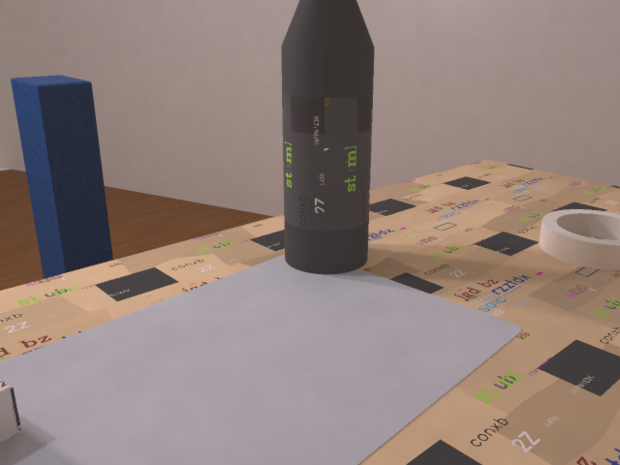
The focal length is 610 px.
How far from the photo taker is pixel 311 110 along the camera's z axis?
483 millimetres

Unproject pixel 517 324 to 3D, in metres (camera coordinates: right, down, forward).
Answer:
(0.153, 0.067, 0.445)

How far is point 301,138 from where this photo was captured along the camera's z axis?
1.621 ft

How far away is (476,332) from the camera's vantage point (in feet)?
1.419

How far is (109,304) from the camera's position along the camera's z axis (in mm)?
479

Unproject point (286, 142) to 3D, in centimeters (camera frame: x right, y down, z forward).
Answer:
(-2.0, -7.4, 51.1)

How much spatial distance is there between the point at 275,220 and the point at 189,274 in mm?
157

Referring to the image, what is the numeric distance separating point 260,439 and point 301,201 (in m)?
0.230

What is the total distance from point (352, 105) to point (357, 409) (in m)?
0.241

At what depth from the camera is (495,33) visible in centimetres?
266.5

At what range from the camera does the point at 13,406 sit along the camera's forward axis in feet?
1.081

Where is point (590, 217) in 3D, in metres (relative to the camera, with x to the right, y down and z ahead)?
(0.284, -0.015, 0.610)

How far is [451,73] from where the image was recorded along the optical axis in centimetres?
280.9

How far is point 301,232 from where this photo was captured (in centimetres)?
52.2

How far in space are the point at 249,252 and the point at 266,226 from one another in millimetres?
74

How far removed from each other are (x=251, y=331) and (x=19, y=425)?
0.511 ft

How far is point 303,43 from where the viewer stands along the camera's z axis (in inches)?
18.50
